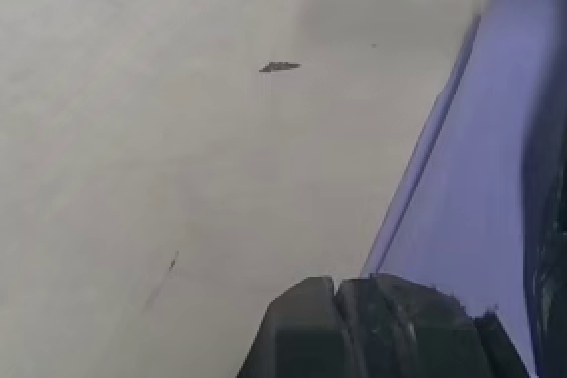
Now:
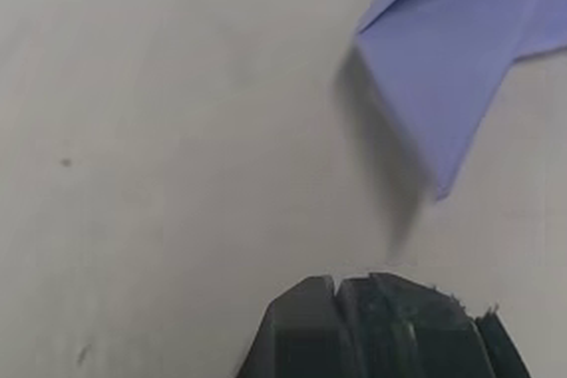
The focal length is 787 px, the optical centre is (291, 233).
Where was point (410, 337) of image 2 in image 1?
on the gripper
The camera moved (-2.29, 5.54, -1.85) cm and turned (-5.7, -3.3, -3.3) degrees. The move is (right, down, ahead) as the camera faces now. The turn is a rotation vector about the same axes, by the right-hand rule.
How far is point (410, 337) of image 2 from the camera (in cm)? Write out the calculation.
Match in image 1: it moves with the camera, so can't triangulate
Depth ≈ 7.1 cm
